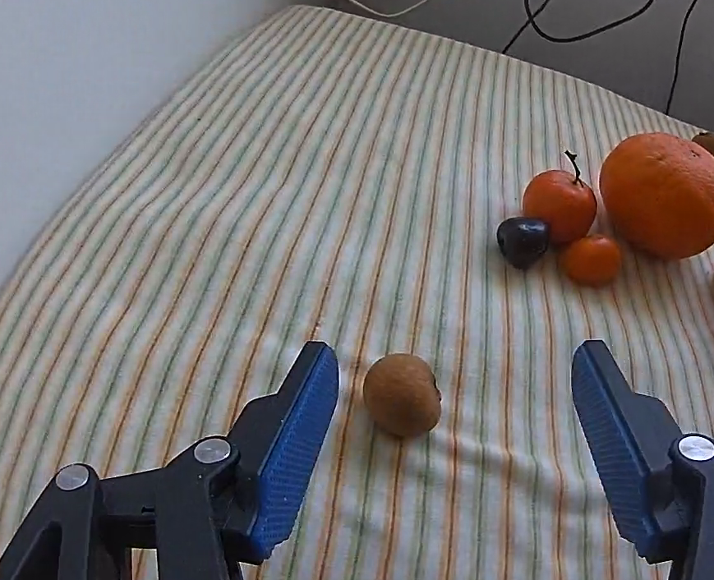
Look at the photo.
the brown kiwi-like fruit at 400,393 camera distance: 15.1 centimeters
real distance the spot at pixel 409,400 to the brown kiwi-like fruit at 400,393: 0.4 centimeters
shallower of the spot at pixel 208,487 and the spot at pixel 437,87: the spot at pixel 208,487
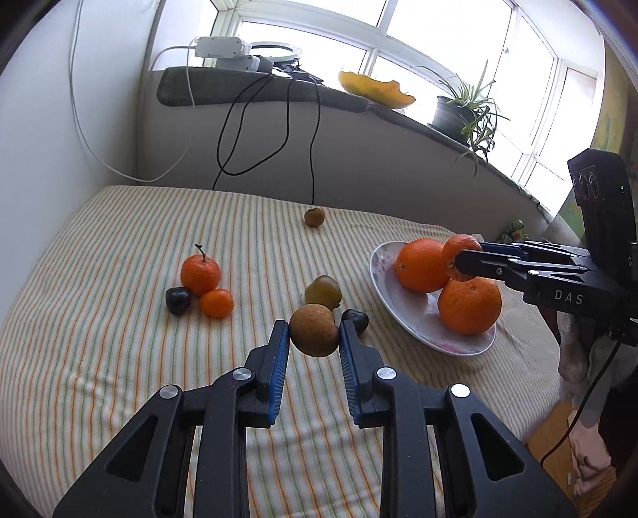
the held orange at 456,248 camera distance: 16.2 centimeters
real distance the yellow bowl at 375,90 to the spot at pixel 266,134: 24.6 centimeters
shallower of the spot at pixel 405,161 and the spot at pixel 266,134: the spot at pixel 266,134
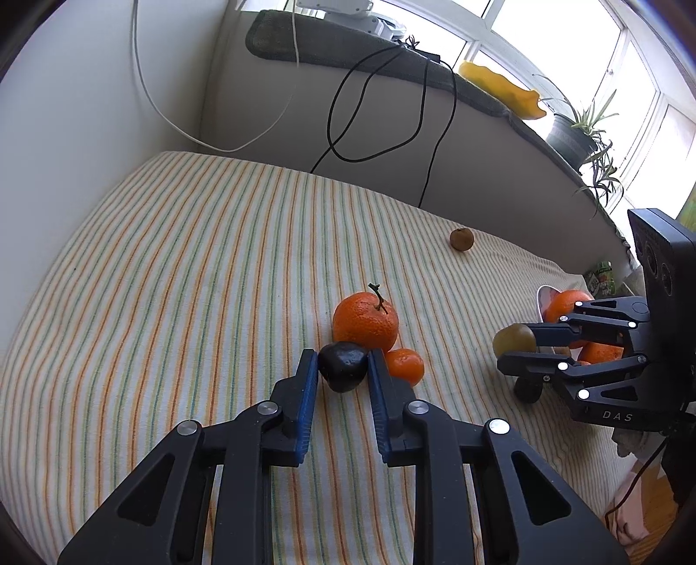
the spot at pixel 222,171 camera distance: 22.2 centimeters
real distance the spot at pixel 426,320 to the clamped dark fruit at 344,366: 9.3 centimeters
